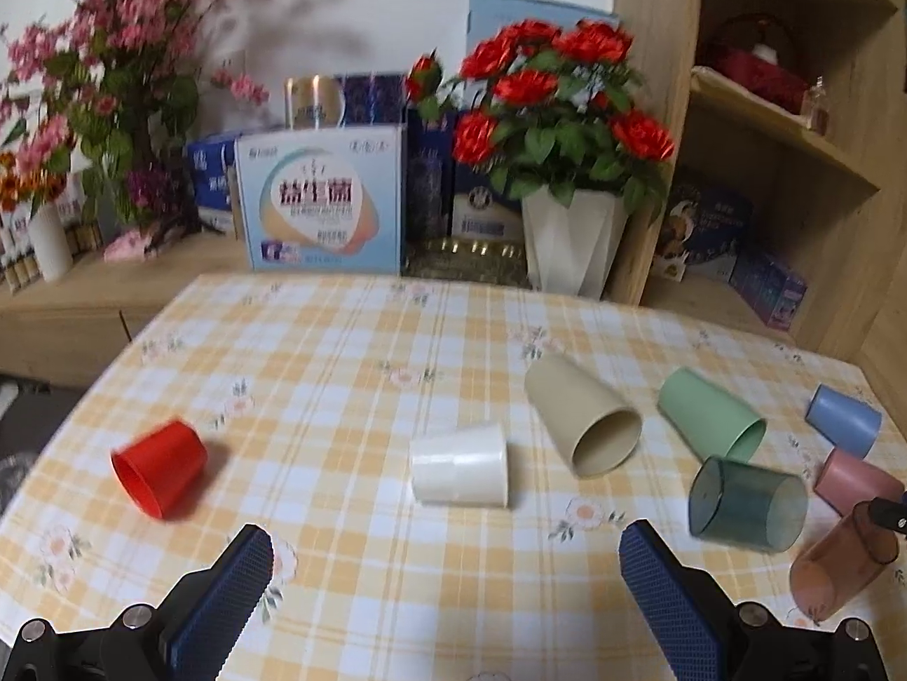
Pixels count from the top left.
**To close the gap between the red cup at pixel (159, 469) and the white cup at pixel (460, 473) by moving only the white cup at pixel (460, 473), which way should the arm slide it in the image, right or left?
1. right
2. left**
2. left

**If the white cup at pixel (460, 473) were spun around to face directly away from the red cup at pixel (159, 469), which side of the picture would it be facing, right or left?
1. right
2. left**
1. right

